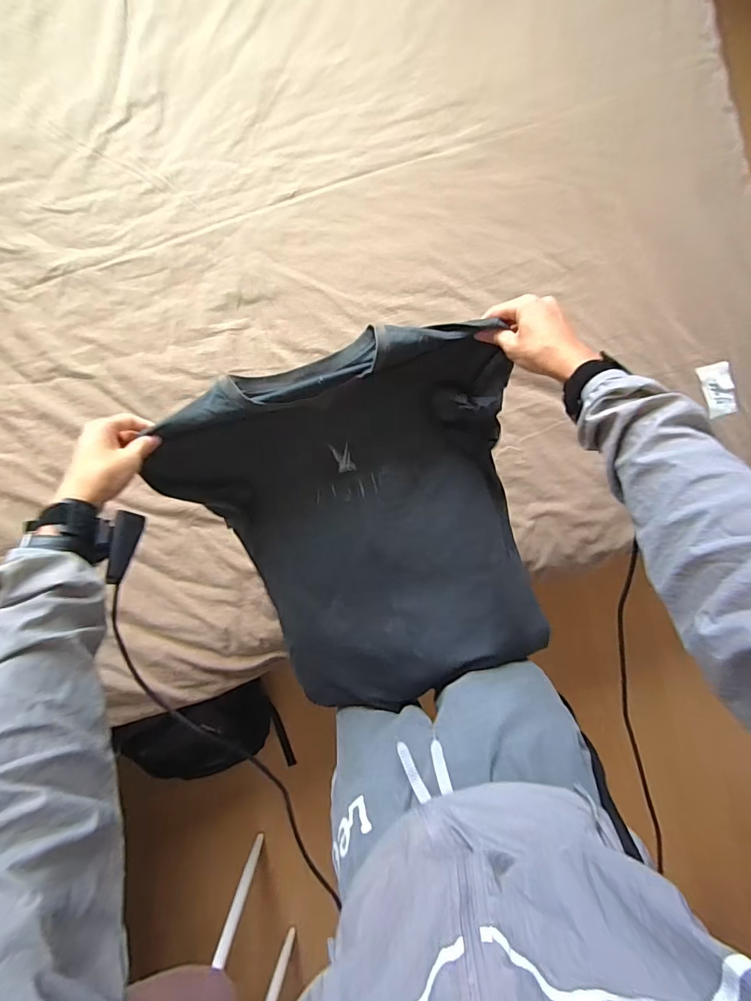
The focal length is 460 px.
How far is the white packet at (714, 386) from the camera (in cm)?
82.7
